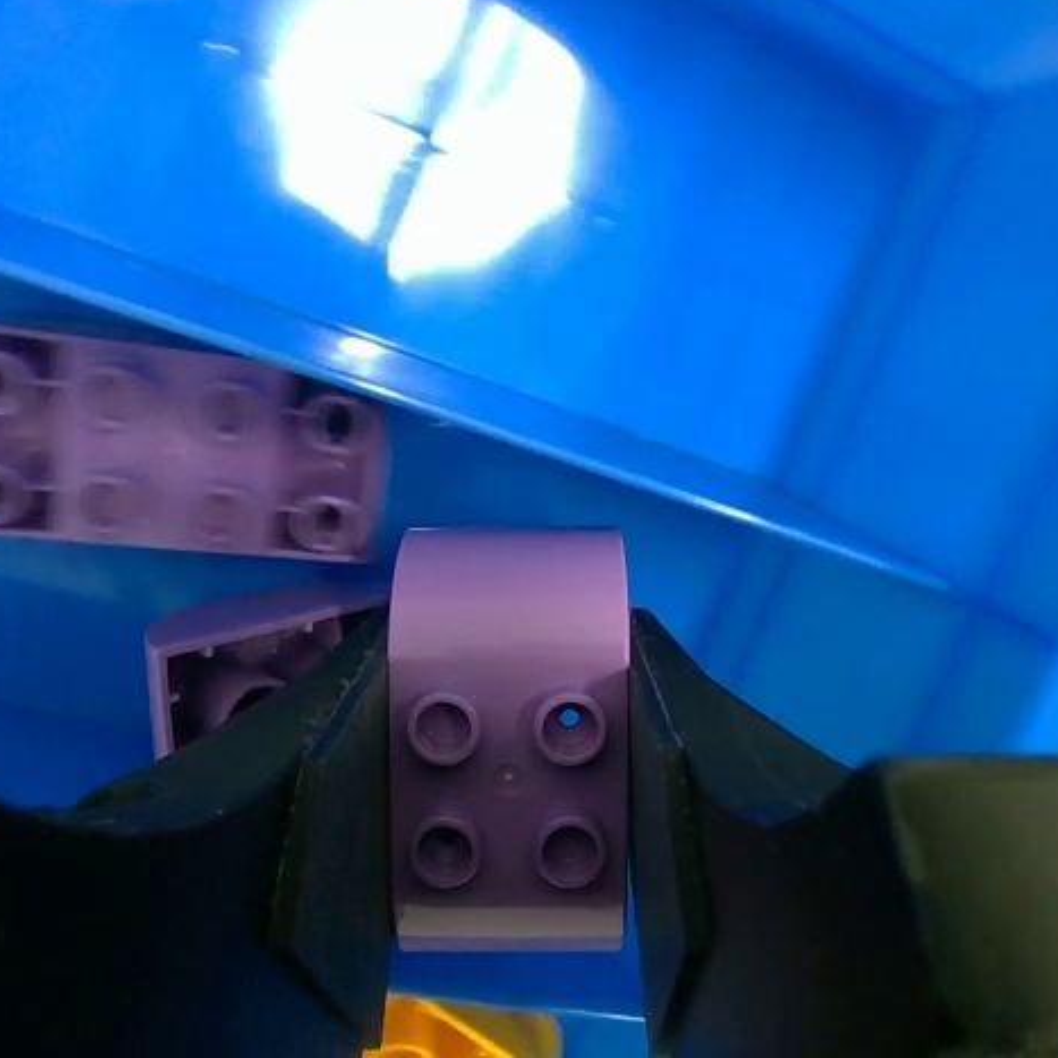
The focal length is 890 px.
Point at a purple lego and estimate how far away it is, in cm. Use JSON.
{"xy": [510, 621], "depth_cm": 11.6}
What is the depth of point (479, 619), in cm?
11.6
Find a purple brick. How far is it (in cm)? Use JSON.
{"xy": [218, 655], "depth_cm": 13.9}
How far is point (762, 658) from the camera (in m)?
0.175
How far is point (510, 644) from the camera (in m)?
0.115
